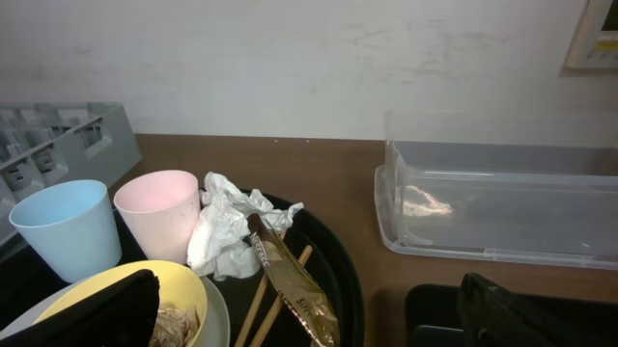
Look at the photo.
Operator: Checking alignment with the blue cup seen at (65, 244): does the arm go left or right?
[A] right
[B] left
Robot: [B] left
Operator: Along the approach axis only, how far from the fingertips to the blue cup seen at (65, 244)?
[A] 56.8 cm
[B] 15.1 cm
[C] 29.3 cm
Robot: [B] 15.1 cm
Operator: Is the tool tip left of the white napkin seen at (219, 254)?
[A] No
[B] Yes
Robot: [A] No
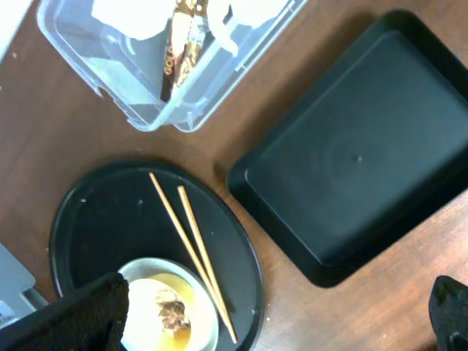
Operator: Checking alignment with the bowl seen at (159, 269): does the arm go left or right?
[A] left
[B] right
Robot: [A] left
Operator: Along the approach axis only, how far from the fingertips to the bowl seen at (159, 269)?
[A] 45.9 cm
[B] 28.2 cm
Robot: [B] 28.2 cm
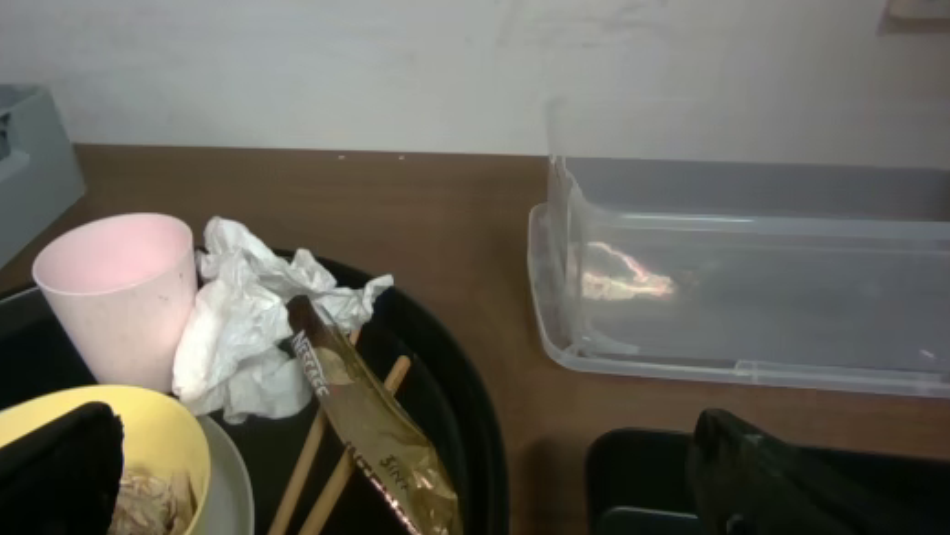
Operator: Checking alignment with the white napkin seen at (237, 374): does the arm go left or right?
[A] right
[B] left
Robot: [B] left
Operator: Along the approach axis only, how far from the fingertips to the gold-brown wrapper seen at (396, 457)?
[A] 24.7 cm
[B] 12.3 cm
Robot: [B] 12.3 cm
